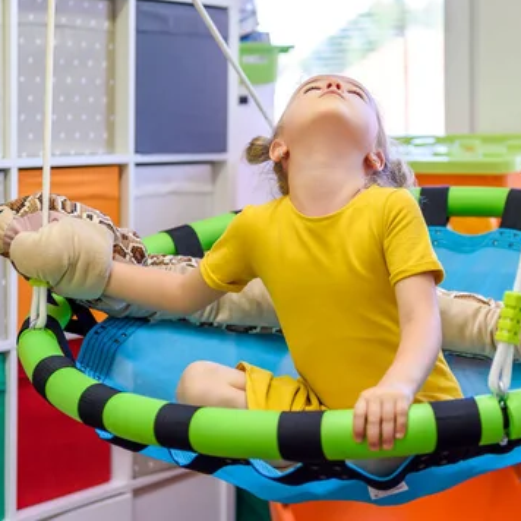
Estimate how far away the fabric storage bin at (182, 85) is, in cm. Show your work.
Opposite edges: (182, 3), (182, 153)
Physical size ~ 27.0 cm
Size in the image = 153 - 3 = 150 px
Focal length ~ 1120 px
Distance from the camera = focal length * physical size / size in the image = 1120 * 27.0 / 150 = 201.6 cm
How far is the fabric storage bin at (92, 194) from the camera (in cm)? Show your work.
Opposite edges: (21, 169), (19, 325)
Physical size ~ 26.5 cm
Size in the image = sqrt((21 - 19)**2 + (325 - 169)**2) = 156 px
Distance from the camera = focal length * physical size / size in the image = 1120 * 26.5 / 156 = 190.3 cm
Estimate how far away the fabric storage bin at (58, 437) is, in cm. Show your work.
Opposite edges: (19, 363), (18, 509)
Physical size ~ 24.9 cm
Size in the image = sqrt((19 - 18)**2 + (509 - 363)**2) = 146 px
Distance from the camera = focal length * physical size / size in the image = 1120 * 24.9 / 146 = 191.0 cm
